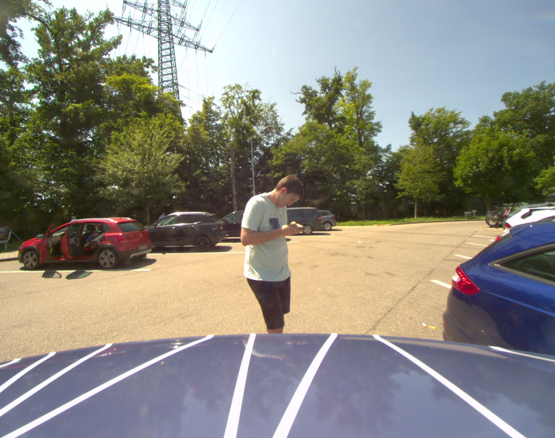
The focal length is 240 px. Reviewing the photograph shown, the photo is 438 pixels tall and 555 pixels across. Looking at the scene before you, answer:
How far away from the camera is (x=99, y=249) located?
248 inches

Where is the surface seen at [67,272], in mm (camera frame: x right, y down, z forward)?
(-6357, 1628, 6651)

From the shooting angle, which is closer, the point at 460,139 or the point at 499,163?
the point at 499,163

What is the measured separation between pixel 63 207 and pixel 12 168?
26.2ft

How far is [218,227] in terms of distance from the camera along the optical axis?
950 cm

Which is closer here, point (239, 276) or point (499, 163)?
point (239, 276)

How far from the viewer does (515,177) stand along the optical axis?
25.4 metres

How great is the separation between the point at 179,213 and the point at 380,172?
29272 mm

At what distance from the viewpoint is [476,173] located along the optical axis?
2687 cm

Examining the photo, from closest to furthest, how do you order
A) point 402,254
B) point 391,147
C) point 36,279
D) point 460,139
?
point 36,279, point 402,254, point 391,147, point 460,139

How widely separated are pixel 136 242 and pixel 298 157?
87.6 feet

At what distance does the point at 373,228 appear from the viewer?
19.6 m

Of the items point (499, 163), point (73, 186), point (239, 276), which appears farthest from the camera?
point (499, 163)

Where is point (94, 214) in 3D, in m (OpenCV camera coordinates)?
(-16.41, -0.36, 19.86)

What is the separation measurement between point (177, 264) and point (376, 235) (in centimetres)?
1155

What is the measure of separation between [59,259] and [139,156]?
453 inches

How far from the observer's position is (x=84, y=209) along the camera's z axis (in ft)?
61.3

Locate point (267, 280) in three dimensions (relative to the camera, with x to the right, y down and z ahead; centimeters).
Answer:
(-9, 50, 194)

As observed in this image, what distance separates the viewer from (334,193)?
26659 millimetres

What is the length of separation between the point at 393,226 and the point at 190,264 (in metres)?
19.0

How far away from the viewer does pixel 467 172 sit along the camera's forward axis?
27497 mm

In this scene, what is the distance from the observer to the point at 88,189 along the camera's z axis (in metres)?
19.1

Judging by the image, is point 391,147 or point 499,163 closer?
point 499,163
